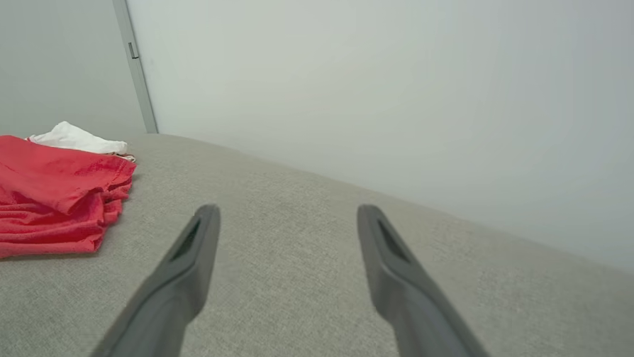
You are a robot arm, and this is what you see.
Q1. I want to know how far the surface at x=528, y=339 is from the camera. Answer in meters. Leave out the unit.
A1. 0.250

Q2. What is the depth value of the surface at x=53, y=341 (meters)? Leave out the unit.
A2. 0.224

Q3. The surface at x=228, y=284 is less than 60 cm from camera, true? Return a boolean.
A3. True

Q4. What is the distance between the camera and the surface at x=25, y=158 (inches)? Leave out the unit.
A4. 14.7

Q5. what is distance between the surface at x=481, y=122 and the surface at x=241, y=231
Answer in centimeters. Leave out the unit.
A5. 35.6

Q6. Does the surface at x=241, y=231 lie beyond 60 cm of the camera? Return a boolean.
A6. False

